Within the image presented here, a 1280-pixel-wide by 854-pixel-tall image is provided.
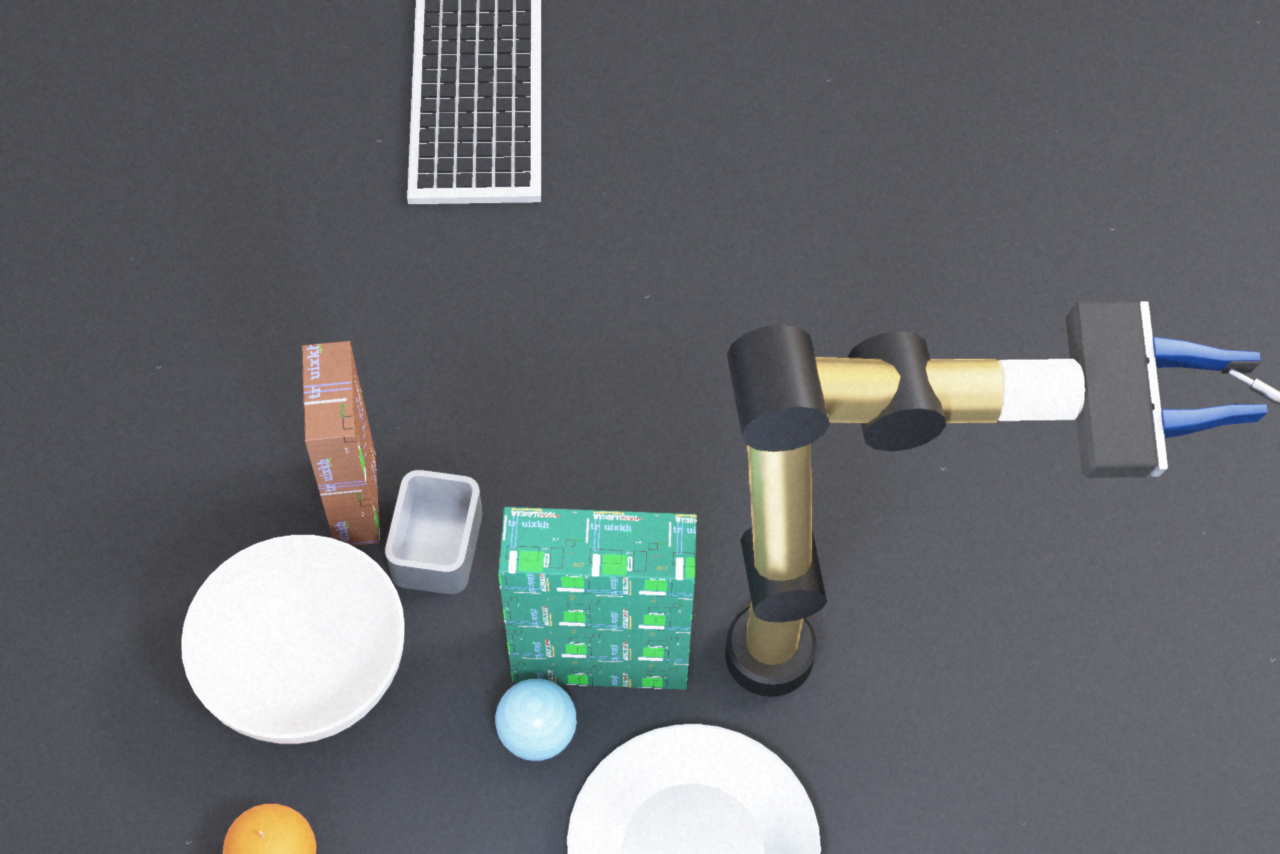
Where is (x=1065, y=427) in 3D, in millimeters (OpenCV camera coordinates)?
(391, 0, 1771)

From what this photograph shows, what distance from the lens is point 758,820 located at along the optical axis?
157.6 cm

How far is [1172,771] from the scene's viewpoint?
1605 mm

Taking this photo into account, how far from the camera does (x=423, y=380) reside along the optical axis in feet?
5.88

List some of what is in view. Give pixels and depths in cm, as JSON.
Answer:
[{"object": "tray", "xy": [434, 532], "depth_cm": 170.8}, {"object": "plug", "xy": [1259, 387], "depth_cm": 134.8}]

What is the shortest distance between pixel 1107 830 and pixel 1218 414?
419mm

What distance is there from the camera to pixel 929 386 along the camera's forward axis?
1.32m

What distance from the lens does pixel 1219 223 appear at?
1890 millimetres

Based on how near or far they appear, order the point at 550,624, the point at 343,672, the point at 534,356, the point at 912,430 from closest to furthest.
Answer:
the point at 912,430, the point at 550,624, the point at 343,672, the point at 534,356

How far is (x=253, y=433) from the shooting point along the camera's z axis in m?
1.76

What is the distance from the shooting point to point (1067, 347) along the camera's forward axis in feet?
5.96

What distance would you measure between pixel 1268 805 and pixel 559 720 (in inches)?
23.21

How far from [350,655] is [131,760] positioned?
0.652ft

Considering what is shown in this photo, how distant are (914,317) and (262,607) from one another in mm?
664

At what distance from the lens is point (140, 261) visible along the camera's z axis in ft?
6.09

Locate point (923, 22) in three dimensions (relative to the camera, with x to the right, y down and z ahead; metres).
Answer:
(0.297, -0.424, 2.018)

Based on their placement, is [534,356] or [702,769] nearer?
[702,769]

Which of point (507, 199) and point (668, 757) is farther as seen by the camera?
point (507, 199)
